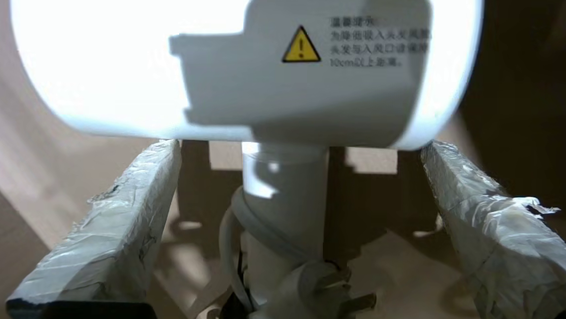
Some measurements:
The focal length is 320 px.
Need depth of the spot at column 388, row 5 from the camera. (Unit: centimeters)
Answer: 7.3
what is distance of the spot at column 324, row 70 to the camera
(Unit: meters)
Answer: 0.074
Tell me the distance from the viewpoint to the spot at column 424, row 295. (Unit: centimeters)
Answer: 17.0
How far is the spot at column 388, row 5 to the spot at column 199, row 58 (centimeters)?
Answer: 4.6
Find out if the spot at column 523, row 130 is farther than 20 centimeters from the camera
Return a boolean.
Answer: False
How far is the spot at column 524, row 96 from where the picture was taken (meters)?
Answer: 0.135
